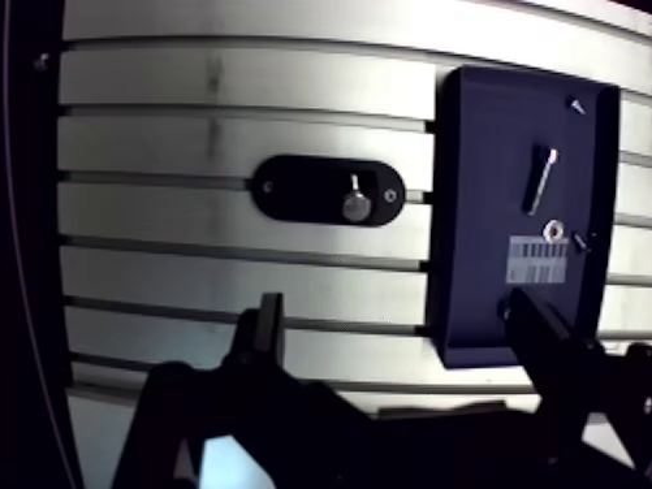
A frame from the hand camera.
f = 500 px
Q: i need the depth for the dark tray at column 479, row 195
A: Approximately 13.3 inches.
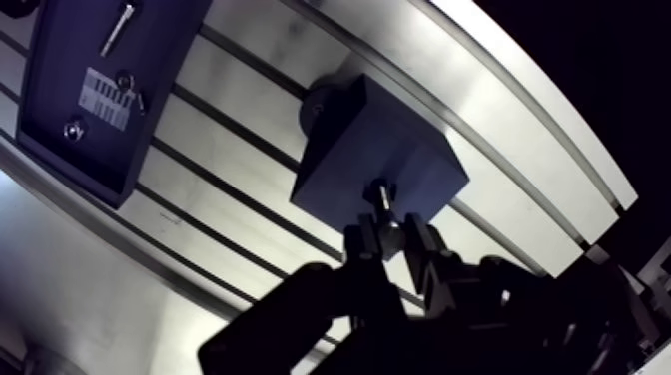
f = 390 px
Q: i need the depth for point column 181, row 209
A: Approximately 12.5 inches.
